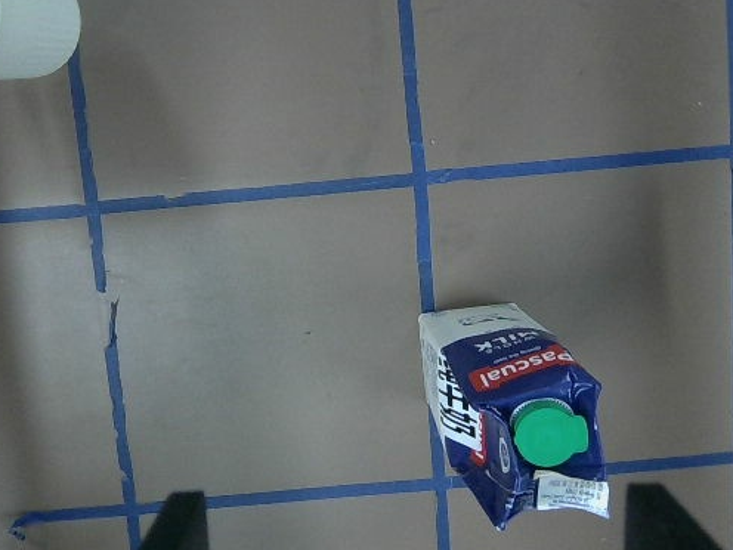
Which has the larger depth value, the carton at [513, 410] or the point at [652, 287]?
point at [652, 287]
Compute the depth of the point at [291, 83] in camera coordinates. (in inches) No need to be exact. Digits only.
20
Q: distance between the carton at [513, 410] and the point at [191, 333]? (in inches) No need to be exact. Digits only.
11
Looking at this photo, what's the depth of the point at [441, 85]? (in inches) No need to be exact. Digits only.
20
What depth does the camera see the point at [479, 453] at? (in inches) No need to be exact. Digits only.
15
Depth to the point at [526, 308], please. (in inches) No need to be exact. Digits only.
21
How far does the camera sit from the point at [597, 182]? (in inches) No need to be exact. Digits only.
20
